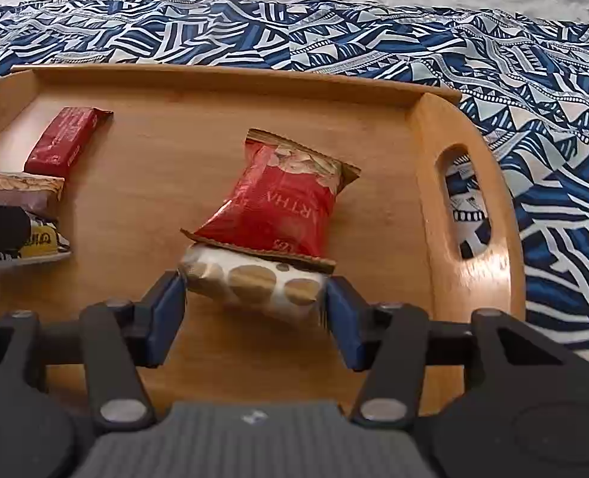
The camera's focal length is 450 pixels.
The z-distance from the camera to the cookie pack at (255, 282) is one hundred forty-six millimetres.
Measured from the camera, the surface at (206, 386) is one hundred sixty-five millimetres away.
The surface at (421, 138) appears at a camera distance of two hundred seventy-nine millimetres.
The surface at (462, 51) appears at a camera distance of four hundred five millimetres.
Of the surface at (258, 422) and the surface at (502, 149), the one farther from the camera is the surface at (502, 149).
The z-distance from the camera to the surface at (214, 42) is four hundred one millimetres.
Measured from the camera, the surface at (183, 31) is four hundred twenty-six millimetres away.
